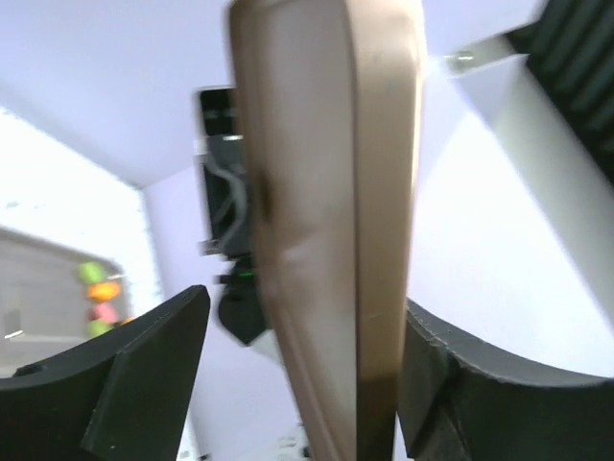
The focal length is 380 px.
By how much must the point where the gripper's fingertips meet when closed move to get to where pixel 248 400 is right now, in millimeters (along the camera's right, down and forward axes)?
(-142, 364, 722)

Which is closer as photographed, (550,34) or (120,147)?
(120,147)

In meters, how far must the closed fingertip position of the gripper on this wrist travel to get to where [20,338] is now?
0.579

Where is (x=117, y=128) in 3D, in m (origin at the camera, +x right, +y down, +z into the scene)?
(-0.445, -0.239, 0.844)

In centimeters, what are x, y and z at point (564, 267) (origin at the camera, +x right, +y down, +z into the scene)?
(52.4, 7.1, 77.2)

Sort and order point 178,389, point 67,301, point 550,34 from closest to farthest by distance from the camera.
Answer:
point 178,389 → point 67,301 → point 550,34

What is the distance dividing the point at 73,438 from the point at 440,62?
1.076 meters

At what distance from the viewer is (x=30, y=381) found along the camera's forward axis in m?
0.061

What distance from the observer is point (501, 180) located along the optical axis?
2.771 ft

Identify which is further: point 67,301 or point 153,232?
point 153,232

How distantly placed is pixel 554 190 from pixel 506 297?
160.3 centimetres

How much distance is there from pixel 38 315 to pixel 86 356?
0.631 m

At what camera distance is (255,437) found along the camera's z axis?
2.773ft

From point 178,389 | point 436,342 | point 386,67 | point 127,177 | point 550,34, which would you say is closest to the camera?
point 386,67

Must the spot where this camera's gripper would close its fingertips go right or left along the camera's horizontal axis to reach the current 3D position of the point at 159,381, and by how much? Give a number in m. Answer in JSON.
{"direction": "left", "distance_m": 0.034}

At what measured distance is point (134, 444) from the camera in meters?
0.088

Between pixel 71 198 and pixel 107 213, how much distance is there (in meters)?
0.108

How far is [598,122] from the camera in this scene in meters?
2.035

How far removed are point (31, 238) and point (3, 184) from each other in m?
0.101

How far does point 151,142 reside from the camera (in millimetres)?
925

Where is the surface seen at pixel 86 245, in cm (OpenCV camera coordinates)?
(-45.8, 2.4, 75.1)

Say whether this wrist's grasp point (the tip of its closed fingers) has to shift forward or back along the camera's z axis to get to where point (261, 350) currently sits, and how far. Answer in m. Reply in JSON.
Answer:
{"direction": "forward", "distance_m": 0.284}

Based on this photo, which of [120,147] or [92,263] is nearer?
[92,263]

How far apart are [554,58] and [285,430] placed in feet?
8.106

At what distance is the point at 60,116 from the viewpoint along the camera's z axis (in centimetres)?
76.1

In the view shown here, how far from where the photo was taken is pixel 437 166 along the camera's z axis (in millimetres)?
873

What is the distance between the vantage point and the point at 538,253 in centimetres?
78.6
